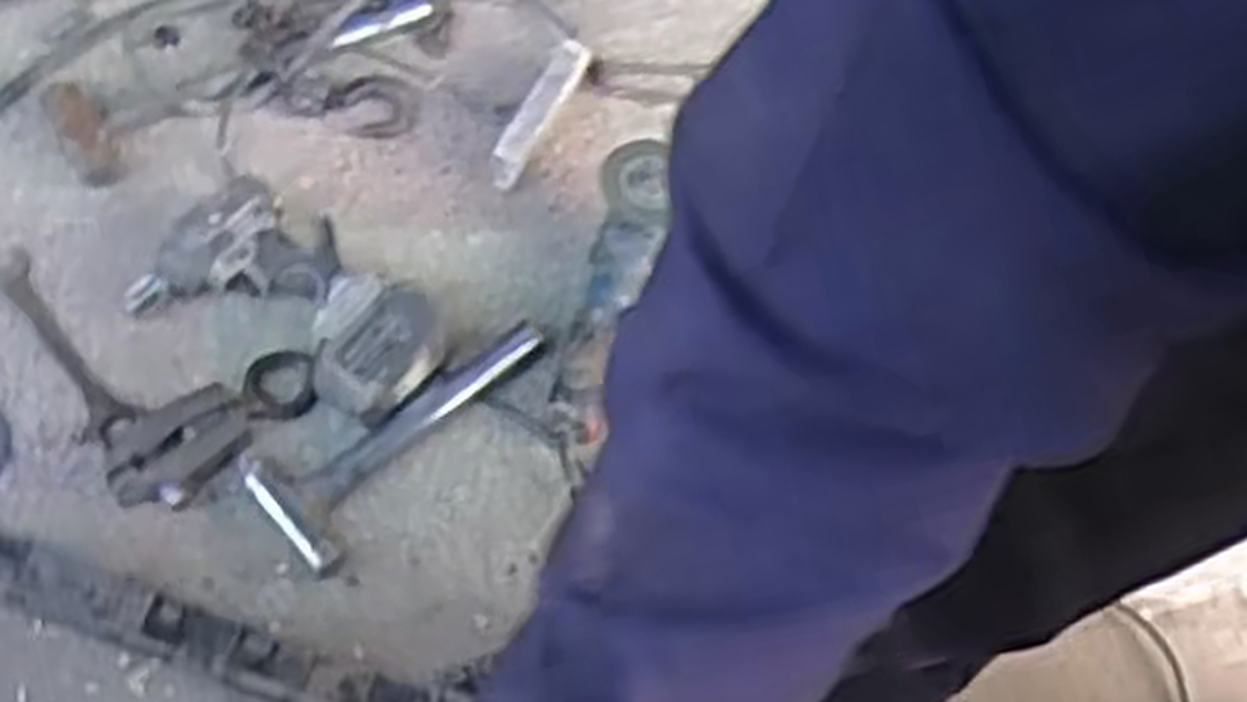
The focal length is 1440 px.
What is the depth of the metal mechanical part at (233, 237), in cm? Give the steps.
Opposite edges: (127, 289), (341, 269)
Real span across the view ≈ 19.7 cm
Span in pixels = √((341 - 127)² + (289 - 269)²) = 215 px
Depth = focal length · real span / span in pixels = 1440 · 19.7 / 215 = 131.9 cm
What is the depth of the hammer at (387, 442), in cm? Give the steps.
Opposite edges: (243, 488), (547, 339)
Real span across the view ≈ 29.3 cm
Span in pixels = √((547 - 243)² + (488 - 339)²) = 339 px
Depth = focal length · real span / span in pixels = 1440 · 29.3 / 339 = 124.5 cm
